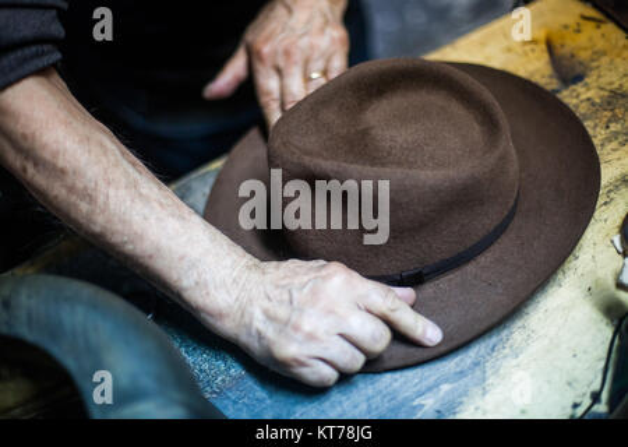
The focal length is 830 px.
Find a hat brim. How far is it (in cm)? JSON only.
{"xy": [507, 259], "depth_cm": 64.9}
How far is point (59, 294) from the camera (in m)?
0.577
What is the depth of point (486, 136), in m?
0.645
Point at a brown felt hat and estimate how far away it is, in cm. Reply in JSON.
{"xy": [443, 187], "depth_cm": 60.6}
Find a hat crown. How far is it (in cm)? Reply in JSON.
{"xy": [408, 154], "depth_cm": 64.3}
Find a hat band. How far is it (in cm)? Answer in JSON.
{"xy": [448, 261], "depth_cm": 64.1}
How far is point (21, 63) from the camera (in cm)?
61.4
